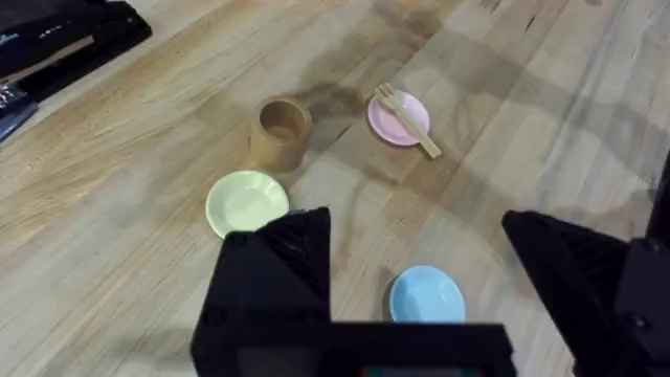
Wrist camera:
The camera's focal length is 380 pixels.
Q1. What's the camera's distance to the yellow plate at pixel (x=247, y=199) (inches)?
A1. ~15.2 inches

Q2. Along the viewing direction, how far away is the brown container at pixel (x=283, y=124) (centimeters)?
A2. ~40.4 centimeters

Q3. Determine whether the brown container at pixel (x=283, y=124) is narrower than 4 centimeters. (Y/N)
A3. N

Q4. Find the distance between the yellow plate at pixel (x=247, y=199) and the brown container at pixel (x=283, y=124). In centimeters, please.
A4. ~8.8 centimeters

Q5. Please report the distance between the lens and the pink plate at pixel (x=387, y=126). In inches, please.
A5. ~18.2 inches

